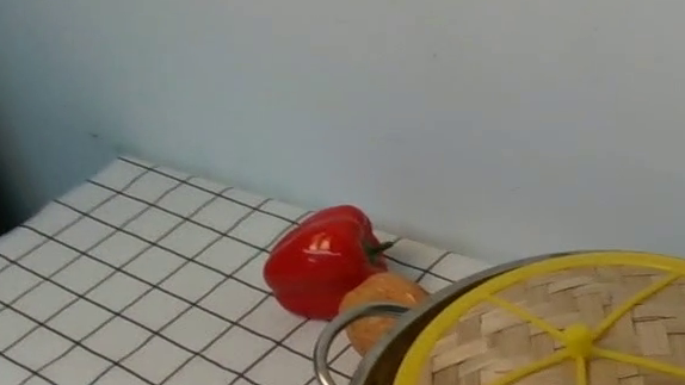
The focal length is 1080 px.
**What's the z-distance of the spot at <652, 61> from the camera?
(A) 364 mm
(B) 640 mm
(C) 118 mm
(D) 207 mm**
B

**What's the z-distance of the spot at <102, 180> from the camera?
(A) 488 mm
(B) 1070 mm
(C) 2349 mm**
B

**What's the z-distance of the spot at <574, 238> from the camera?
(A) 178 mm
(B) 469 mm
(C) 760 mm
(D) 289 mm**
C

